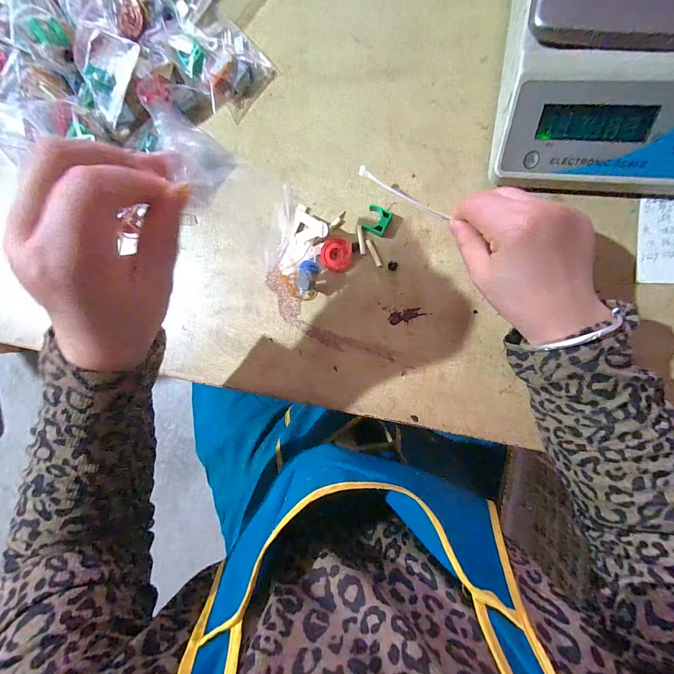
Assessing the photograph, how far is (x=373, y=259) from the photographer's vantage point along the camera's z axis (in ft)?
1.07

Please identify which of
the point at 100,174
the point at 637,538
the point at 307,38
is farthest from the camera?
the point at 307,38

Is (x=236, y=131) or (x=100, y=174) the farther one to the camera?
(x=236, y=131)

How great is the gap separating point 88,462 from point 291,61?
16.28 inches

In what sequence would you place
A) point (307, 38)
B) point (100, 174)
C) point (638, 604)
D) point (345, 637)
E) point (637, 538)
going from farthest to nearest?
point (307, 38) > point (637, 538) > point (638, 604) > point (345, 637) > point (100, 174)

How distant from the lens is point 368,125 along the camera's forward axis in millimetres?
327

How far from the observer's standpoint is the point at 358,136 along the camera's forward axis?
0.33 metres

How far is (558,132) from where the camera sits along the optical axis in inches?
10.43

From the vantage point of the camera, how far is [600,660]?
0.18 m

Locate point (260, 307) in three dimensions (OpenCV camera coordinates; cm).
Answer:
(-8.4, -3.2, 34.9)

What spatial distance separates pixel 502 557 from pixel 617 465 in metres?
0.11

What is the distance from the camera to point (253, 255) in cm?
34.3

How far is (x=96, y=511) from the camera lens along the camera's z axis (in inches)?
9.69

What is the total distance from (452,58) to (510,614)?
18.23 inches

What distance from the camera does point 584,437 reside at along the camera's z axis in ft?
0.83

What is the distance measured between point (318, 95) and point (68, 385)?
0.34 meters

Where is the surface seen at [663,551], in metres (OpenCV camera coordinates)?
(0.233, 0.154, 0.229)

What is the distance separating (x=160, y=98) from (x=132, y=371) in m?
0.29

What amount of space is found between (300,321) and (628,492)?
1.020 ft

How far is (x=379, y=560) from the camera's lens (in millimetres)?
247

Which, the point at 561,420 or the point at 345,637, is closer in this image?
the point at 345,637

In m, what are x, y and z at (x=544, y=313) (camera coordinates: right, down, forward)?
(0.148, -0.017, 0.228)

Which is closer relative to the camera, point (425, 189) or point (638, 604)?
point (638, 604)
